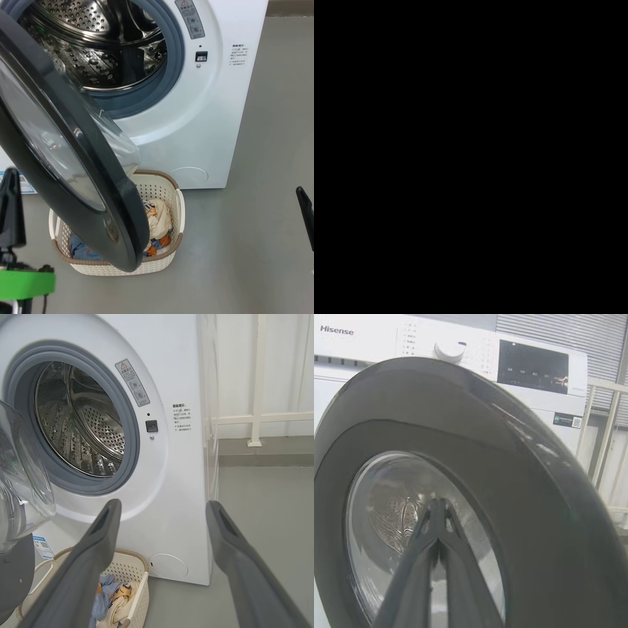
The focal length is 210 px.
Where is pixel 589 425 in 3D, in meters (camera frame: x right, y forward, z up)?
(0.655, 1.296, 0.257)

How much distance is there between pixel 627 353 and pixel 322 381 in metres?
1.526

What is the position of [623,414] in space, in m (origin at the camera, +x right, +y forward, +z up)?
(0.841, 1.288, 0.314)

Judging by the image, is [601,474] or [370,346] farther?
[601,474]

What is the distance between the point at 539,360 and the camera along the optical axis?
42.5cm

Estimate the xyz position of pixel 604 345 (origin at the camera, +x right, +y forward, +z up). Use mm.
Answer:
(712, 1212, 673)

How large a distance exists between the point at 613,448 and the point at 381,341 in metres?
1.413

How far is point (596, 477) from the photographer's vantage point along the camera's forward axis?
140.3 cm

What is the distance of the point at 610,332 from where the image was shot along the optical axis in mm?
1199

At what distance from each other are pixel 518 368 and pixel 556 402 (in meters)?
0.103

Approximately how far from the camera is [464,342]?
14.94 inches

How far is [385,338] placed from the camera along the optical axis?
354 mm

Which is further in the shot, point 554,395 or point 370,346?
point 554,395

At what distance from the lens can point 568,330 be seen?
113.8cm

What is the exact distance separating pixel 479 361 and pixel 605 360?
3.839 ft

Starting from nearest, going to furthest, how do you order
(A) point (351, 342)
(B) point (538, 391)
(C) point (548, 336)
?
(A) point (351, 342)
(B) point (538, 391)
(C) point (548, 336)

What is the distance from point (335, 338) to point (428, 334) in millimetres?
160

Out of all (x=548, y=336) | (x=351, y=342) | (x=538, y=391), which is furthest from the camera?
(x=548, y=336)

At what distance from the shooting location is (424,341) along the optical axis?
0.371 m

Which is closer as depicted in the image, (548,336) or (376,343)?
(376,343)

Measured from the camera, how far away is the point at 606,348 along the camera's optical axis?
1.218 m

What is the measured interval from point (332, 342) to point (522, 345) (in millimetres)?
339

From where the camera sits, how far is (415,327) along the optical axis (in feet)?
1.188
